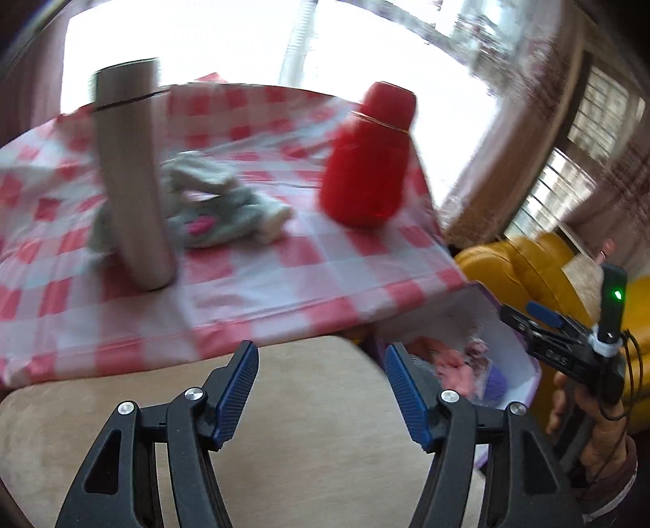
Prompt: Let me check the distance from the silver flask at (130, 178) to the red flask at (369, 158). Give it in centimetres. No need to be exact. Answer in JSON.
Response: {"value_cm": 29}

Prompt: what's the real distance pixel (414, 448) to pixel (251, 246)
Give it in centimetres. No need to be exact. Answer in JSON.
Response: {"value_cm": 29}

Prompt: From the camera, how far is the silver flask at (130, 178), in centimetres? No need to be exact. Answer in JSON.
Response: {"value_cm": 14}

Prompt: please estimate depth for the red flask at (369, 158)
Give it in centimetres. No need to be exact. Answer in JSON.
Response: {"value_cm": 31}

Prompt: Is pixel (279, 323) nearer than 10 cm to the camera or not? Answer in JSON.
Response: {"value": false}

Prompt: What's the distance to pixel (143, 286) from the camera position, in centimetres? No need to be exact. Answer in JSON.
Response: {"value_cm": 22}

